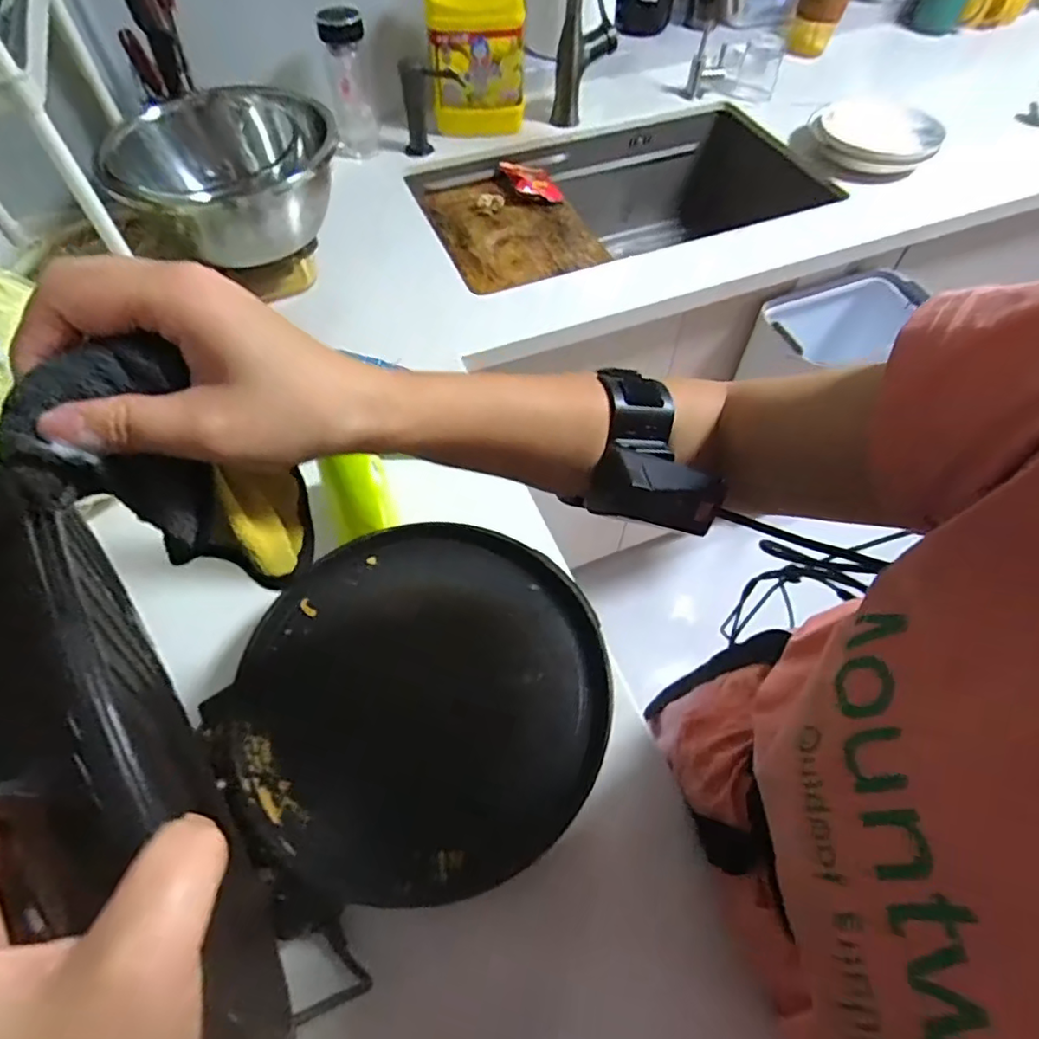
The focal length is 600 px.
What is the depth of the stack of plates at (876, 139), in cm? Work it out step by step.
Endpoints: (811, 117), (936, 154)
Physical size ≈ 20.6 cm
Size in the image = √((936 − 811)² + (154 − 117)²) = 130 px
Distance from the camera = focal length × physical size / size in the image = 600 × 20.6 / 130 = 95.1 cm
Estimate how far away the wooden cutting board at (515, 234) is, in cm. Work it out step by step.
Endpoints: (418, 200), (612, 257)
Physical size ≈ 31.6 cm
Size in the image = √((612 − 418)² + (257 − 200)²) = 202 px
Distance from the camera = focal length × physical size / size in the image = 600 × 31.6 / 202 = 93.9 cm
